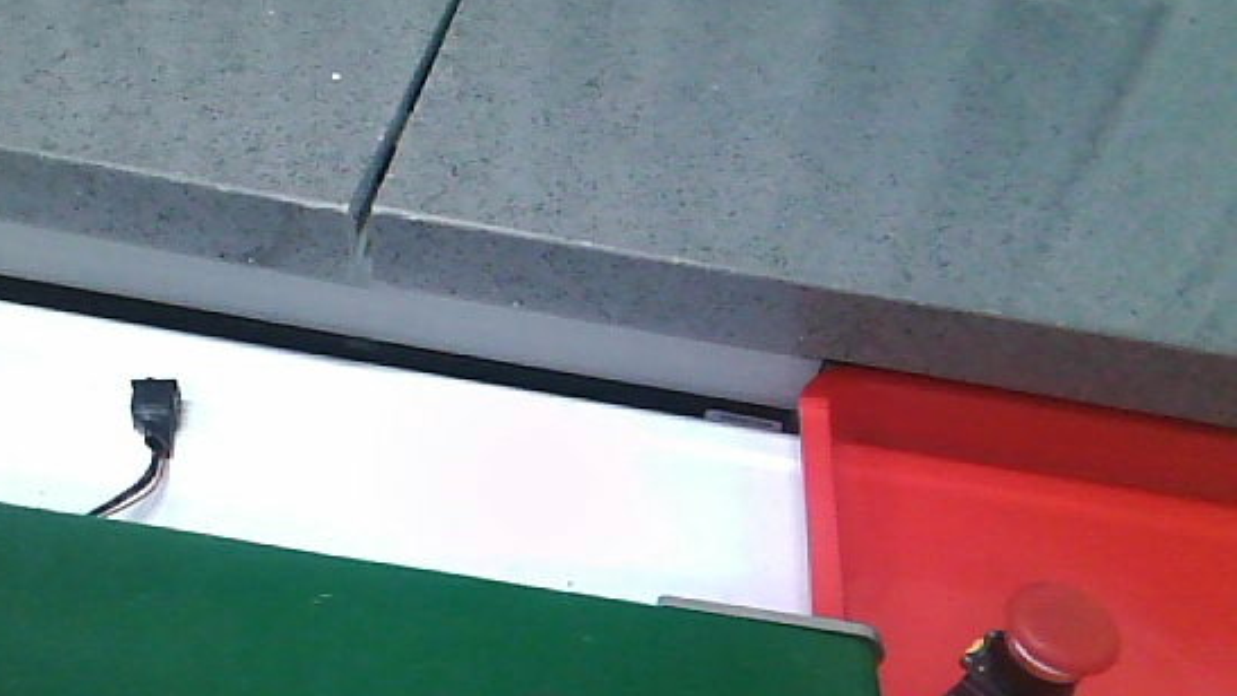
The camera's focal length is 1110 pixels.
After exchanging the two side halves of this picture, would the right half contain the red button near x=1064, y=640?
=> No
In an upside-down mirrored copy of this picture, flipped only top to bottom, which half holds the red button near x=1064, y=640: right or left?
=> Right
